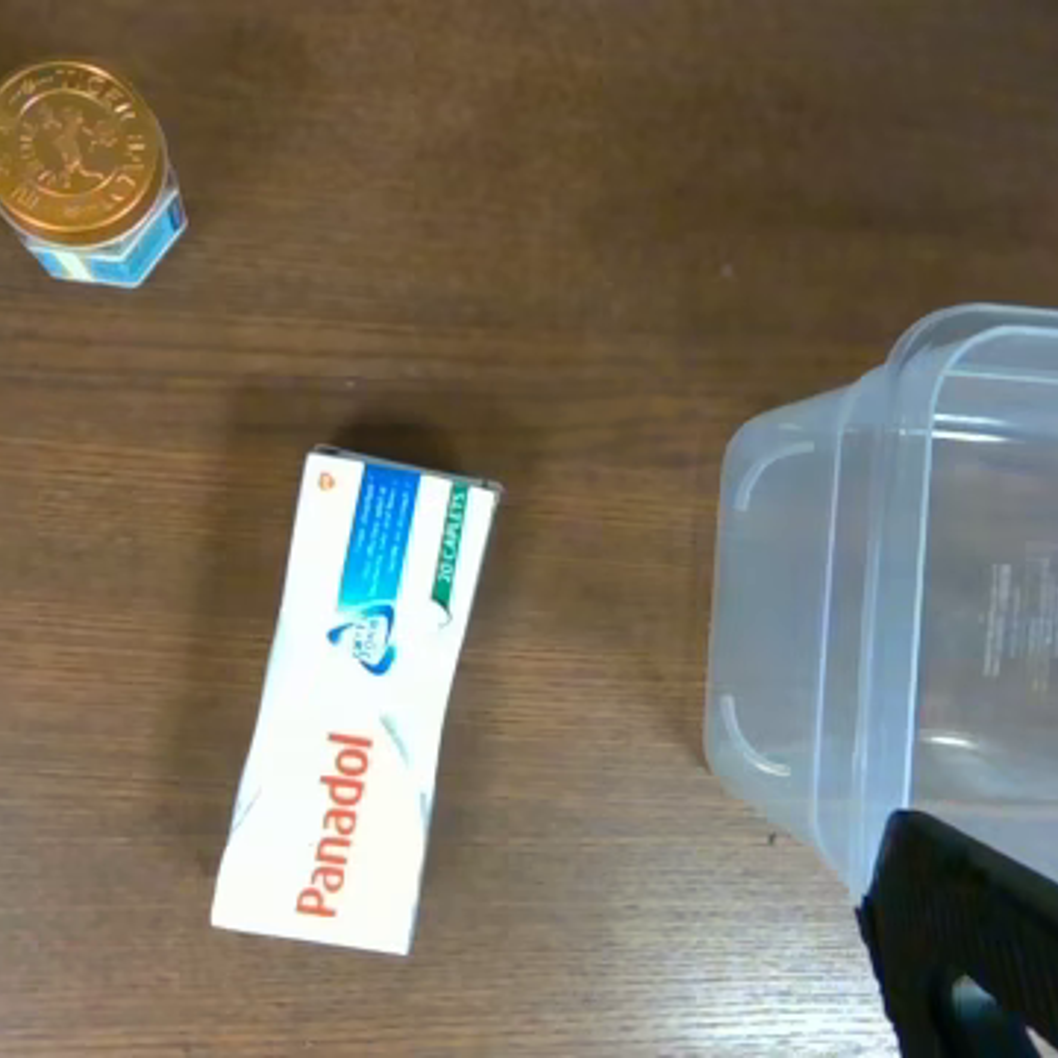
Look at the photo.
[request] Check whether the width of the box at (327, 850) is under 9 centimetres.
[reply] Yes
